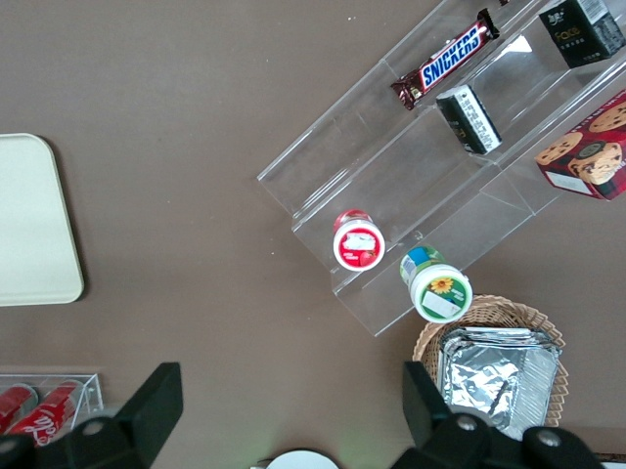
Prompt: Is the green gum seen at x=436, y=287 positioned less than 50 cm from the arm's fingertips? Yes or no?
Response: Yes.

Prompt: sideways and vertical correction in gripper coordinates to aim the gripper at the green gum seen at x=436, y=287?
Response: 11.9 cm right; 2.0 cm down.

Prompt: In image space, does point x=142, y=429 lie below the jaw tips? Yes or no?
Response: Yes.

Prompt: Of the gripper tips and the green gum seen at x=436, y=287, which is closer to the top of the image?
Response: The green gum seen at x=436, y=287.

